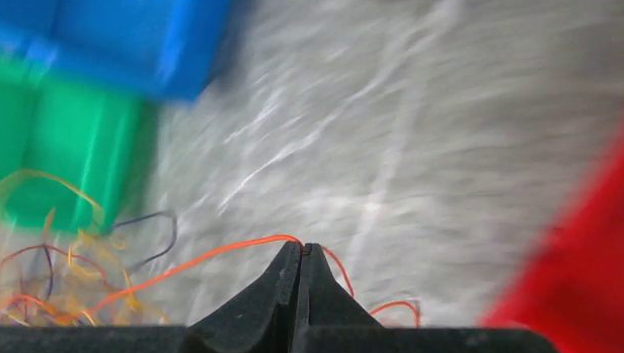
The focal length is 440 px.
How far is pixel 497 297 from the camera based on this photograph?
0.829 ft

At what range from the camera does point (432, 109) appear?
0.905 ft

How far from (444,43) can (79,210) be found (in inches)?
11.63

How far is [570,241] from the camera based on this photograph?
0.172 m

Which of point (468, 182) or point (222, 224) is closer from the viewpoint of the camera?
point (468, 182)

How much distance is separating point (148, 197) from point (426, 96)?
24.4 cm

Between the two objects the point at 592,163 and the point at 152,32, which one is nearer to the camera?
the point at 592,163

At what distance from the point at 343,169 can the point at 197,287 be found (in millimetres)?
155

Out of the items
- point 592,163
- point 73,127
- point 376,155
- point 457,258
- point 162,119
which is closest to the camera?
point 592,163

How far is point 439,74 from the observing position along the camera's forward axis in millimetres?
275

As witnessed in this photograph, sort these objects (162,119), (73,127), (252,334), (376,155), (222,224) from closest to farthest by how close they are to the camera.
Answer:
1. (252,334)
2. (376,155)
3. (222,224)
4. (162,119)
5. (73,127)

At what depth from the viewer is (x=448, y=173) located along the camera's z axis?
269mm

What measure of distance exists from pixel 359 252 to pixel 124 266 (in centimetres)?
22.0

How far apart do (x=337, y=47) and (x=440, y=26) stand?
6.9cm

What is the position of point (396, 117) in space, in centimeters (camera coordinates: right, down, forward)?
(5.5, -3.8, 28.5)

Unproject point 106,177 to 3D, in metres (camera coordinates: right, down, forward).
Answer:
(-0.162, 0.001, 0.348)

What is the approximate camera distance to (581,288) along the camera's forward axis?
23.3cm

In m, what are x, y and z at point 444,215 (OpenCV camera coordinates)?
(0.081, 0.024, 0.269)

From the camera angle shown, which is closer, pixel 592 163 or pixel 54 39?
pixel 592 163

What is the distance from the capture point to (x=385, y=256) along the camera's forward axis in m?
0.283

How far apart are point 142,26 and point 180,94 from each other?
0.117m

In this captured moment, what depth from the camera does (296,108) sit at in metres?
0.318

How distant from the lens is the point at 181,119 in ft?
1.196
